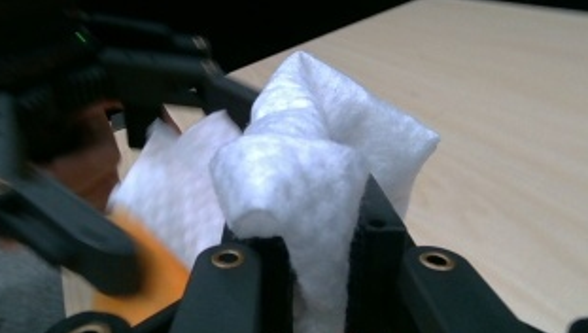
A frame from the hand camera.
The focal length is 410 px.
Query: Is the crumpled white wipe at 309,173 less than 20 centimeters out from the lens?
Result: yes
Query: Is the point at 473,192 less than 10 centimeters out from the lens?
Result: no
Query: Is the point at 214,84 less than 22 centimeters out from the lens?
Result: yes
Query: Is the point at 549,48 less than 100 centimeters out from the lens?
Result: yes
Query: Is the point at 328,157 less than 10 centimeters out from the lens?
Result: yes
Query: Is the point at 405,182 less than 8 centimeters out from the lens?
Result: no
